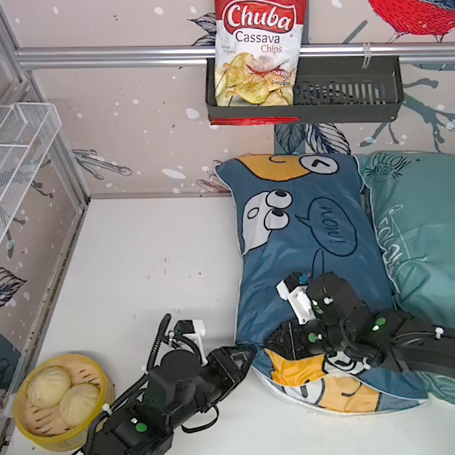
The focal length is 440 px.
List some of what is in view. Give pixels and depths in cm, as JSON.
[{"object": "black wire shelf basket", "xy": [329, 90], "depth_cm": 108.4}, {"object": "horizontal aluminium bar", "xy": [21, 49], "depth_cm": 94.3}, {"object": "red Chuba chips bag", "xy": [261, 22], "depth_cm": 84.4}]
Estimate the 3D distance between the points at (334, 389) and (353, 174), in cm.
55.9
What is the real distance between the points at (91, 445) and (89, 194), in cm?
84.2
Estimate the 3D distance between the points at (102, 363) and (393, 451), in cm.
59.6
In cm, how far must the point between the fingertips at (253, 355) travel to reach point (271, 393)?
8.7
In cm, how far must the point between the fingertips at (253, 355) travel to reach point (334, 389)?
18.3
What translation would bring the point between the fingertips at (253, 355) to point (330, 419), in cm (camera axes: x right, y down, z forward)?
14.7, 13.5, 4.0
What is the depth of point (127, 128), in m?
1.110
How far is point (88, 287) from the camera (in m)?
1.056
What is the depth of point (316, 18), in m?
0.944
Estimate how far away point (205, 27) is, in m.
0.944
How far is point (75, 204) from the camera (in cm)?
125.9
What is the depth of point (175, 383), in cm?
61.0
